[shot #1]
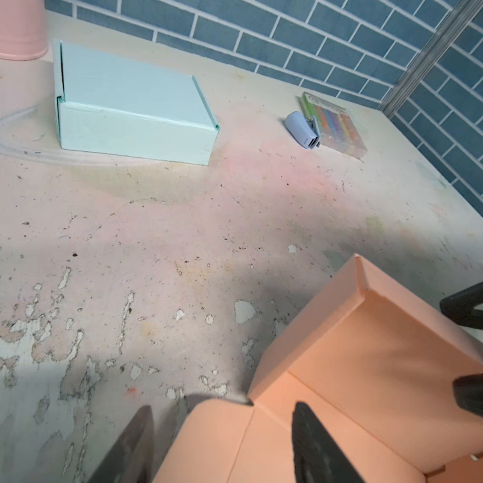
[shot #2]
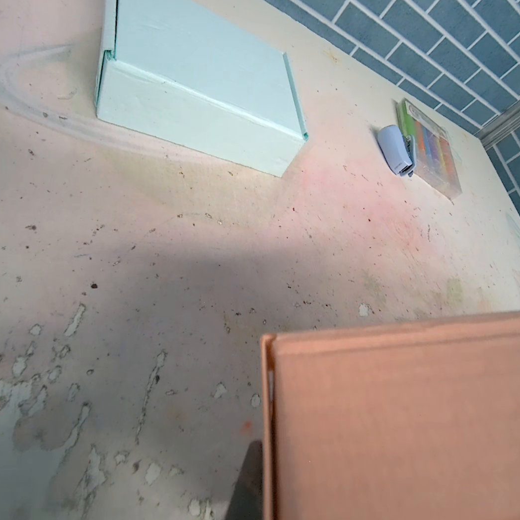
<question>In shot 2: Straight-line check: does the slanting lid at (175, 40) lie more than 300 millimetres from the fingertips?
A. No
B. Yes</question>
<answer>A</answer>
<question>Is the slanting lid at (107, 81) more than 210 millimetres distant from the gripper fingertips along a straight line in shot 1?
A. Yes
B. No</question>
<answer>A</answer>
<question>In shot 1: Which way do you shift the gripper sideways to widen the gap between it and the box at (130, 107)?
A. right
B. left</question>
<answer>A</answer>
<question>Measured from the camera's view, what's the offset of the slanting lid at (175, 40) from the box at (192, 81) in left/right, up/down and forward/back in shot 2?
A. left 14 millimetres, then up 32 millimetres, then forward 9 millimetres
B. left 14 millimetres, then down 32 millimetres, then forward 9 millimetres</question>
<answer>A</answer>
